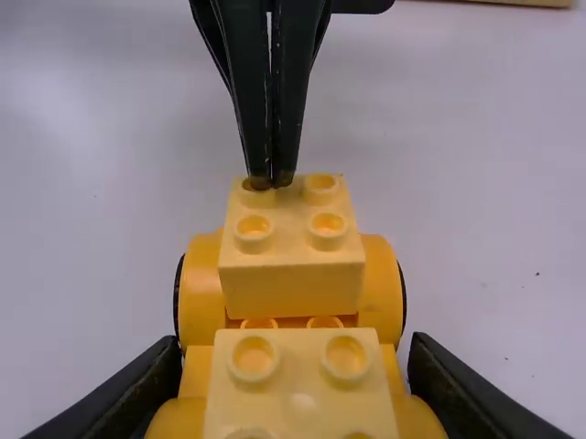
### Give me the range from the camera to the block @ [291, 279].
approx. 7.9 centimeters

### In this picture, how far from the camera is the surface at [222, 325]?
approx. 8.8 centimeters

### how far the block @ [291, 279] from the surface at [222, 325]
approx. 2.3 centimeters

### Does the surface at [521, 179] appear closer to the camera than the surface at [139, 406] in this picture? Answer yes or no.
no

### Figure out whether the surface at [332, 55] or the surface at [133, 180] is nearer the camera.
the surface at [133, 180]

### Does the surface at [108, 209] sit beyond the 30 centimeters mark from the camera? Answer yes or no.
no

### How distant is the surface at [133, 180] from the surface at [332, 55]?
approx. 17.2 centimeters

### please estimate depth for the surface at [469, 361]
approx. 11.0 centimeters

